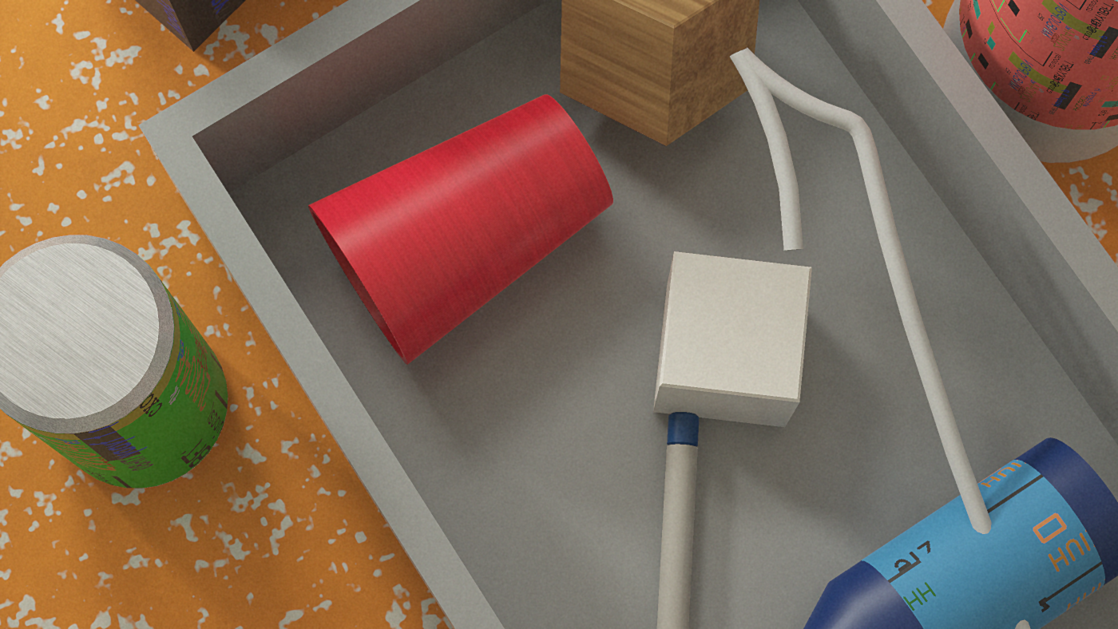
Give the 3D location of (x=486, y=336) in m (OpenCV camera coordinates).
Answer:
(-0.027, 0.008, 0.785)

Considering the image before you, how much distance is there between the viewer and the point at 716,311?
28.98 inches

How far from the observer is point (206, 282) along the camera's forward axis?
0.793m

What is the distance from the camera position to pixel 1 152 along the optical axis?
805 millimetres

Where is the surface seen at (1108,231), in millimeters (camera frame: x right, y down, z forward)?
(213, -32, 798)

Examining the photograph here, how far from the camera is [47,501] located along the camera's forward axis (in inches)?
30.42

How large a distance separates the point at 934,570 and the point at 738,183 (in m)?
0.175

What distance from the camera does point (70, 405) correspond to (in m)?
0.657

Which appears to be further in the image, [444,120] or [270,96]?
[444,120]

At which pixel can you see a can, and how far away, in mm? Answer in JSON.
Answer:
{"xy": [106, 362], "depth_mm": 660}

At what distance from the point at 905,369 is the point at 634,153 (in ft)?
0.438

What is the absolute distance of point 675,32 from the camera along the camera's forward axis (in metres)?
0.727

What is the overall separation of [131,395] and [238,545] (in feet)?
0.415

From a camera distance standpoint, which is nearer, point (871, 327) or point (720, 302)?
point (720, 302)

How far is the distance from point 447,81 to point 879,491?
0.230 metres

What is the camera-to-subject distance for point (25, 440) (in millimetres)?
778

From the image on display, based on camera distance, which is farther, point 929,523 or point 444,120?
point 444,120

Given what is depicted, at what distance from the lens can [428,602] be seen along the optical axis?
2.506 ft
